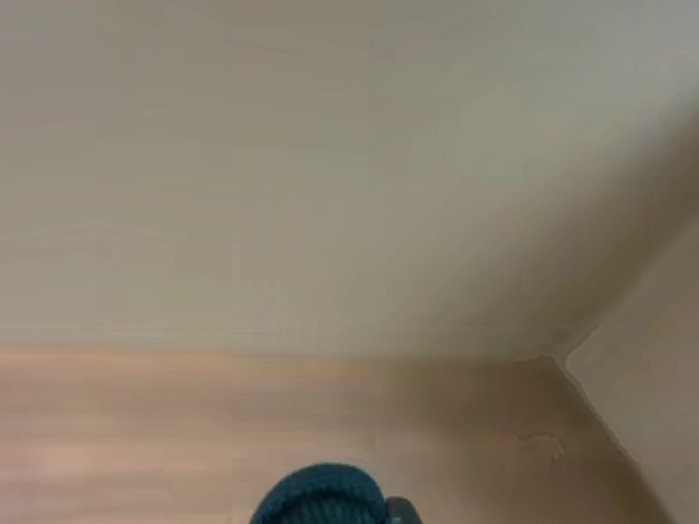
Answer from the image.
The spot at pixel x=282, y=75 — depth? About 66.6 cm
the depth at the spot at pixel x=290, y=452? About 83.6 cm
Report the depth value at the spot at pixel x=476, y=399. About 105.3 cm
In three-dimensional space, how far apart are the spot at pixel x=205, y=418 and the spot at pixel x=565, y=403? About 61.0 cm
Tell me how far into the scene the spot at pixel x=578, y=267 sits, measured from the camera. About 98.9 cm
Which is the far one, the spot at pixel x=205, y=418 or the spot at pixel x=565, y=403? The spot at pixel x=565, y=403
